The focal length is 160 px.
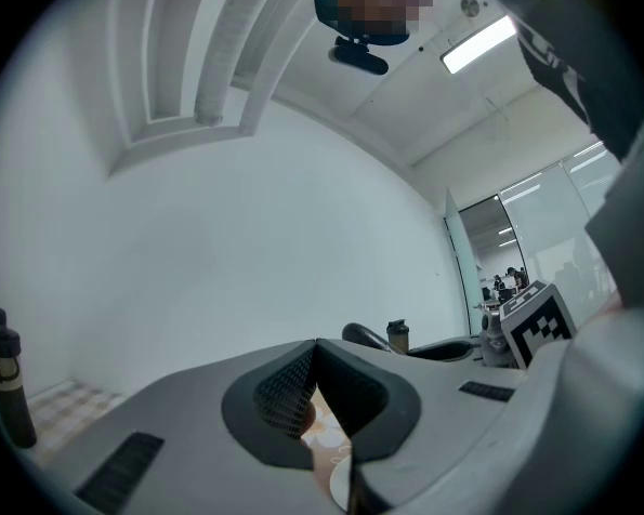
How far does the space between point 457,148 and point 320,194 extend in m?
2.992

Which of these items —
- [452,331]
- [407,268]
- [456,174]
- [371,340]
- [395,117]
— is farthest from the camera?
[456,174]

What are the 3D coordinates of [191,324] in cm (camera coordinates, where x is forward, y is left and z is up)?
(38.4, 38.2, -19.7)

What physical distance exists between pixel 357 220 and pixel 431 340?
1077mm

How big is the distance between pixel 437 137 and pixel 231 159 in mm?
3183

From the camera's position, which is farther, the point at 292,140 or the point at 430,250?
the point at 430,250

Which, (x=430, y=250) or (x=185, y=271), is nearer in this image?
(x=185, y=271)

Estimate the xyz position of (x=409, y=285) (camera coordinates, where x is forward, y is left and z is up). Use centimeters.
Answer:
(105.9, -61.4, -19.6)

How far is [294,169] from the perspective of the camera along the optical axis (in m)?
0.788

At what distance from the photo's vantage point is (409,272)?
110.9 centimetres

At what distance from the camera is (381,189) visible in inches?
49.66

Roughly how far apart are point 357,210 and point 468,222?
7.805ft

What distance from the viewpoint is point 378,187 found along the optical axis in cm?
124.4

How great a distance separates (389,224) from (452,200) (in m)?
1.794

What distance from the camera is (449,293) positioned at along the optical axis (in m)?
1.528

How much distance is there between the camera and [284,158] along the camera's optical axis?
0.768 metres

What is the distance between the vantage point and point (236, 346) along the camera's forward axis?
43.6 centimetres

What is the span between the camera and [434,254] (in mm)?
1532

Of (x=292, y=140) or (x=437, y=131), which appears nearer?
(x=292, y=140)

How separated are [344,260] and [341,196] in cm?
40.3

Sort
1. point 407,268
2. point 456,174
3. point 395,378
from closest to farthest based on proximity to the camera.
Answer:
point 395,378
point 407,268
point 456,174

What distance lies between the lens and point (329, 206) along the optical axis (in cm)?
84.3

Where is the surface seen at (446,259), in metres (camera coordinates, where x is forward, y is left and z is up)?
(1.763, -1.561, -0.025)
